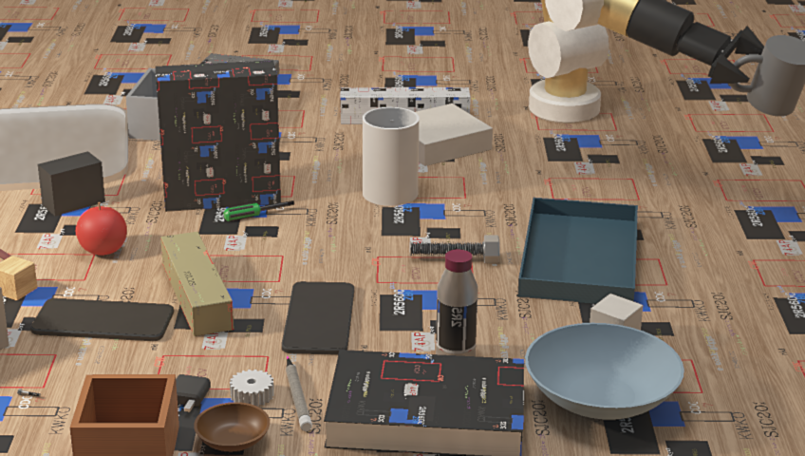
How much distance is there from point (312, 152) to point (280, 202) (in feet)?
0.648

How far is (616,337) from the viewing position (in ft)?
5.521

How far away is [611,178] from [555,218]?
16.6cm

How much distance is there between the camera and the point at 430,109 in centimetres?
226.1

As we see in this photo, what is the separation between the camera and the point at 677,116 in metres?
2.340

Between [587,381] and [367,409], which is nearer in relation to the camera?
[367,409]

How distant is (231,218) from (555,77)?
1.976 feet

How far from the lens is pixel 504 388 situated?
1.585 m

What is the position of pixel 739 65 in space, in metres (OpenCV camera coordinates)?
(0.438, -0.211, 1.930)

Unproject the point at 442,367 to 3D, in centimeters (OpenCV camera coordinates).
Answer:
(4.4, 15.1, 162.1)

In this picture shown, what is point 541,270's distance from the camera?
74.10 inches

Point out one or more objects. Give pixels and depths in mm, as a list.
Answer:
- box [451, 135]: 2176 mm
- tray [579, 251]: 1929 mm

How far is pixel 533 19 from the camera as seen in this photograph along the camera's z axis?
274.2 cm

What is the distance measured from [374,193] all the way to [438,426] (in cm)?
58.6

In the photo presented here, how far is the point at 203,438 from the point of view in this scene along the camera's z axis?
1.520 m

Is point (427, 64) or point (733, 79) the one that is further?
point (427, 64)

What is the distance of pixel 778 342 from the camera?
5.705 feet

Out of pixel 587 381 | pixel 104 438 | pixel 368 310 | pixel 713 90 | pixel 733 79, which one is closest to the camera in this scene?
pixel 104 438
